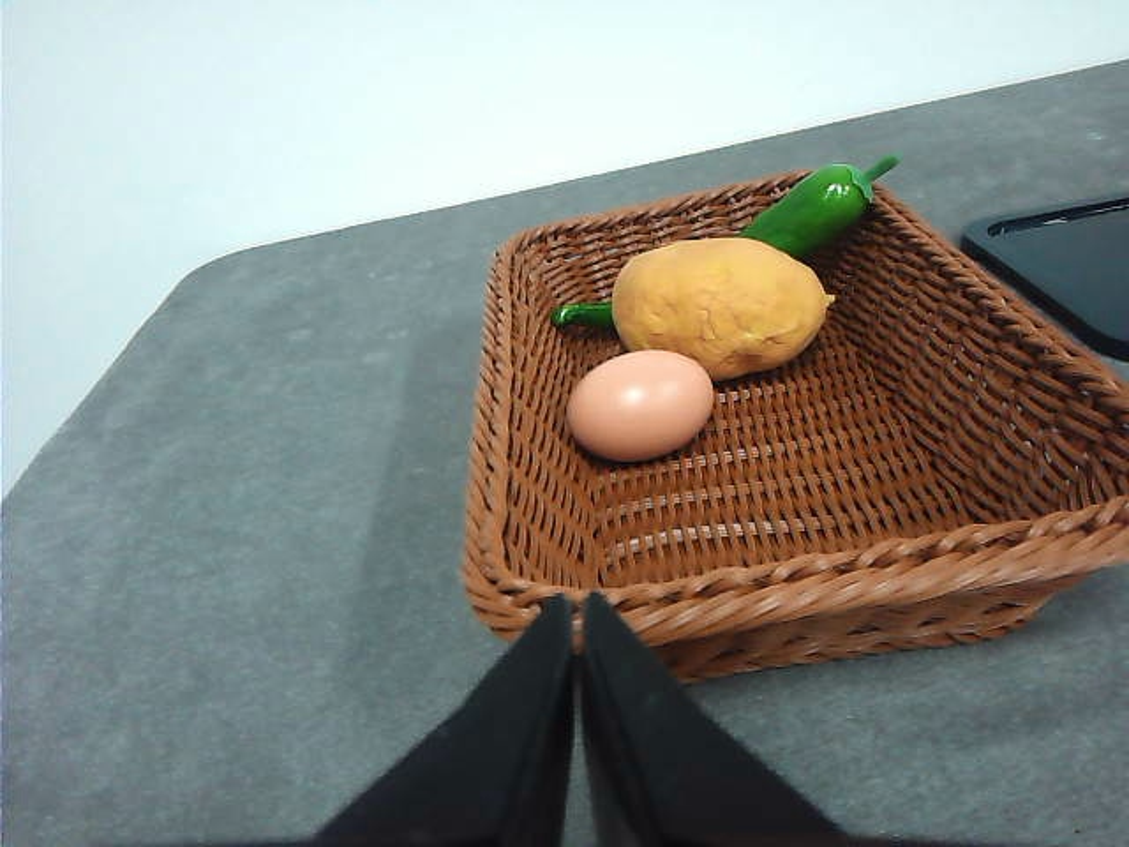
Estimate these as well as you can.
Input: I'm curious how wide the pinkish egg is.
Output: approx. 0.058 m
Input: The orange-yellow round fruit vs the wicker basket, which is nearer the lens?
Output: the wicker basket
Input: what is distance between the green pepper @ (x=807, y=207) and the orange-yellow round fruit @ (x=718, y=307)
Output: approx. 0.088 m
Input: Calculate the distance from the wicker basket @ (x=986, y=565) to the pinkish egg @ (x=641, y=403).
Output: approx. 0.145 m
